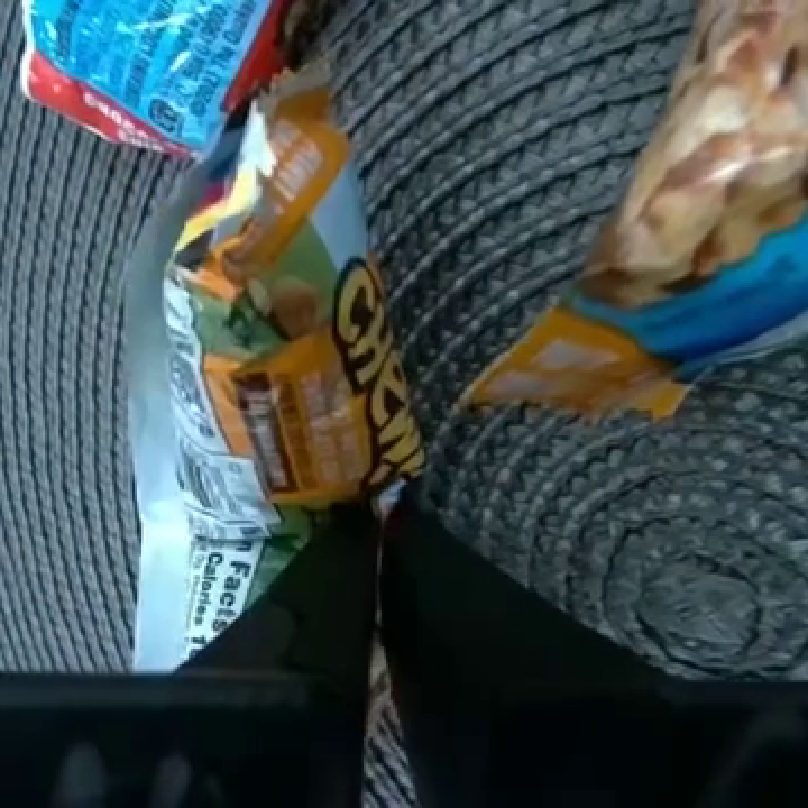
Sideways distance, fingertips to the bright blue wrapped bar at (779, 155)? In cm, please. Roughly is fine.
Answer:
About 2 cm to the right, I think.
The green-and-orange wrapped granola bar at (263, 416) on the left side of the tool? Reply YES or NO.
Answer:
YES.
